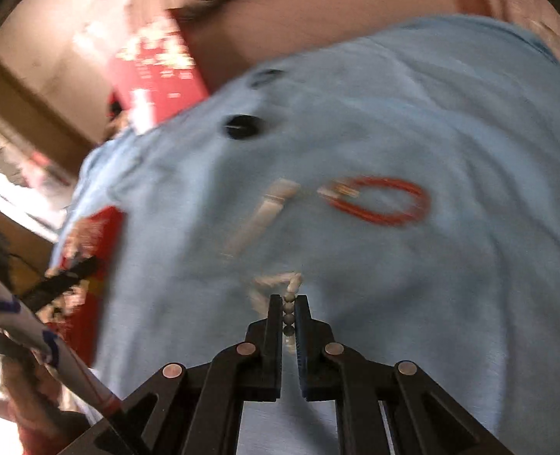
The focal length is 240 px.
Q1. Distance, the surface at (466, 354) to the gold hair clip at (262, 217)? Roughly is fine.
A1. about 18 cm

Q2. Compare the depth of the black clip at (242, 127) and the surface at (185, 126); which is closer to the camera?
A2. the black clip at (242, 127)

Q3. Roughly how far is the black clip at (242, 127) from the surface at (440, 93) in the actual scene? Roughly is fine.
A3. about 21 cm

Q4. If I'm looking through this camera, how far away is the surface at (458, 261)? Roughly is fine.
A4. about 11 cm

